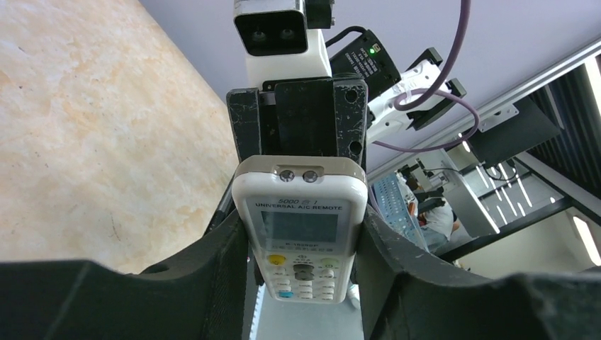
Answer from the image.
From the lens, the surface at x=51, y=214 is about 27.6 cm away.
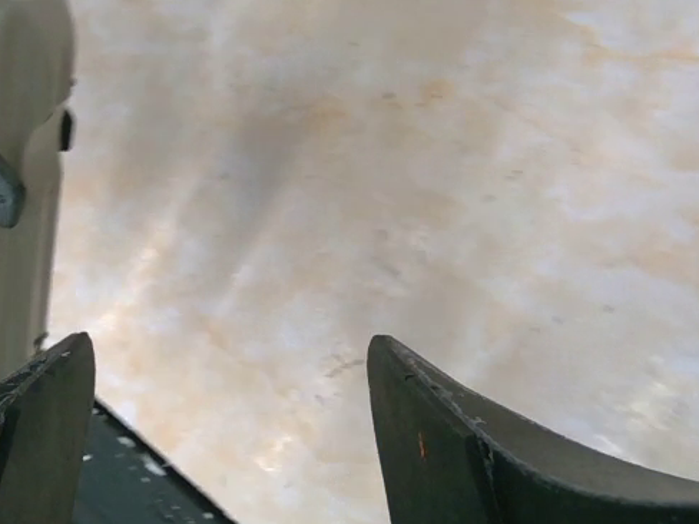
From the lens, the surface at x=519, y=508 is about 7.3 cm away.
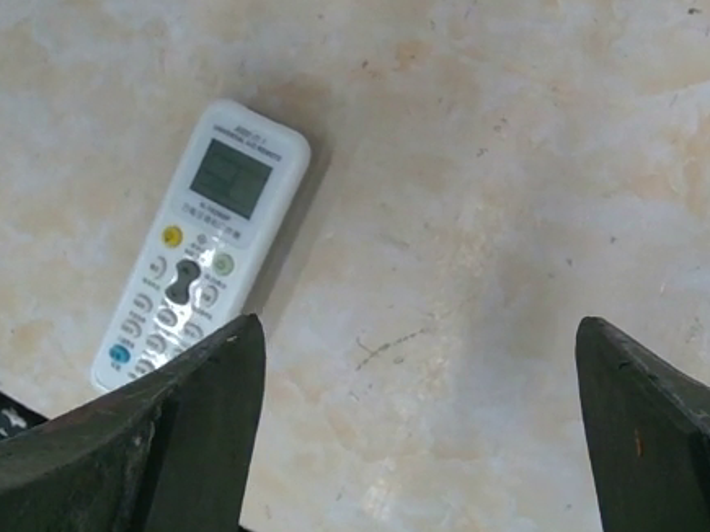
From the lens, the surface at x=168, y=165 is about 31.6 cm away.
